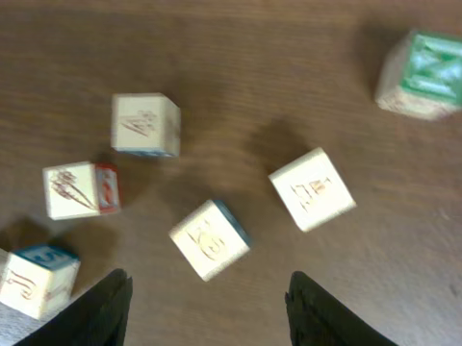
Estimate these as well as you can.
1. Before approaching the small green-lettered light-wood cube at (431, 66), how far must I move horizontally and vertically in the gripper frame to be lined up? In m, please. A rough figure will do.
0.11 meters right and 0.06 meters up
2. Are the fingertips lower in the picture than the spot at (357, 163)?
yes
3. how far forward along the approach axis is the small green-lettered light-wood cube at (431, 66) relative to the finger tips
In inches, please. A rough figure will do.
3 inches
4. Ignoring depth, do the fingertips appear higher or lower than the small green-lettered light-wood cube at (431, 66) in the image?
lower
